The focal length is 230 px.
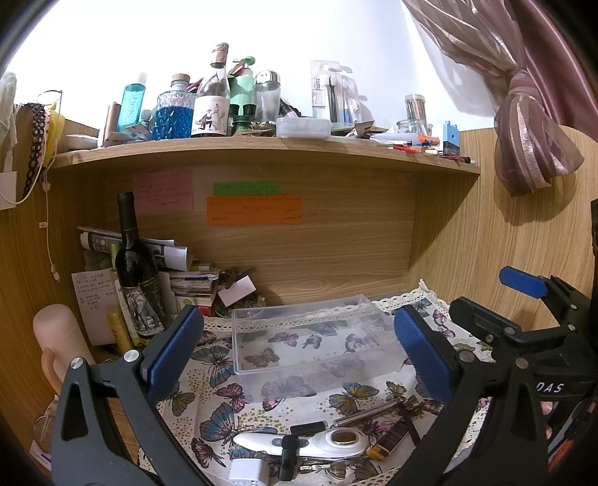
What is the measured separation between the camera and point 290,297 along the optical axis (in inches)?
21.42

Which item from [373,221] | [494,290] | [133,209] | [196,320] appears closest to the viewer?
[196,320]

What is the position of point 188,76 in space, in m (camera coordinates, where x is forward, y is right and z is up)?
(0.247, -0.165, 0.245)

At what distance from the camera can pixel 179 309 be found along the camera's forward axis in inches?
14.61

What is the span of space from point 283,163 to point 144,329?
0.41 m

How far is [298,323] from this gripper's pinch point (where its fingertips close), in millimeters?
358

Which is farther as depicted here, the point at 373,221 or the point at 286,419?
the point at 373,221

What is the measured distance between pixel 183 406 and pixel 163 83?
2.060 ft

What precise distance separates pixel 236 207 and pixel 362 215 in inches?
11.52

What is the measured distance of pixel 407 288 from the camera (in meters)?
0.61

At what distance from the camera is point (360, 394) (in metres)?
0.27

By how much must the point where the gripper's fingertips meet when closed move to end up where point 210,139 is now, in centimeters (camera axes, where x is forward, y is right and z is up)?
(10.1, -10.2, 15.2)

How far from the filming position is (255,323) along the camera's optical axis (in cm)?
42.0

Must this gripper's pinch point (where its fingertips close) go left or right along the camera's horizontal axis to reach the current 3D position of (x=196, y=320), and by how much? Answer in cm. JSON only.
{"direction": "left", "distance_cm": 4.8}

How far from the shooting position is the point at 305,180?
0.49 meters

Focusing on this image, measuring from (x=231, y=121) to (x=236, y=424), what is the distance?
41.6 cm

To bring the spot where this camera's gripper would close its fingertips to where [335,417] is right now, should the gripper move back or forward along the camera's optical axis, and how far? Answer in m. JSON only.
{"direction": "forward", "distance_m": 0.107}

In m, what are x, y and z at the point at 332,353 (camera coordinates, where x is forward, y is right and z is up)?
(0.373, 0.060, -0.200)

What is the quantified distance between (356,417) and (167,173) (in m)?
0.55

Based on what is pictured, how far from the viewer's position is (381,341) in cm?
37.5

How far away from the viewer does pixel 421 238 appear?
545 millimetres

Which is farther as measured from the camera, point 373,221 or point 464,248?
point 373,221

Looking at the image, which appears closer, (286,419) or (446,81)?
(286,419)

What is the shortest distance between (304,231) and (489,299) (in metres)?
0.44

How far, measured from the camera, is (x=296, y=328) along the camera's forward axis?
44.8cm

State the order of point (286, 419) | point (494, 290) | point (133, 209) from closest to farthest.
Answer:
point (286, 419), point (133, 209), point (494, 290)

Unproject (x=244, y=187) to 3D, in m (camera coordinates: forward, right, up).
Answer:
(0.460, -0.113, 0.112)
